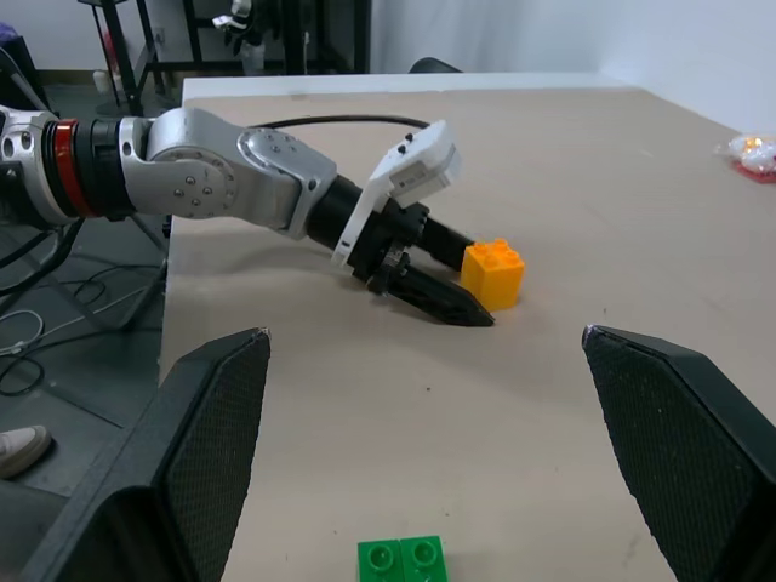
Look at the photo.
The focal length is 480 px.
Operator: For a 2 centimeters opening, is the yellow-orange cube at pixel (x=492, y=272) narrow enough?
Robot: no
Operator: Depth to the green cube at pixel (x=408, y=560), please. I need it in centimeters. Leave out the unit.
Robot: 17.3
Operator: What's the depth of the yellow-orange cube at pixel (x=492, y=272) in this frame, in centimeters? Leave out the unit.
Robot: 31.8
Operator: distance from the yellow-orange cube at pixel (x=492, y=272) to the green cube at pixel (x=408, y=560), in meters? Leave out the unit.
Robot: 0.193
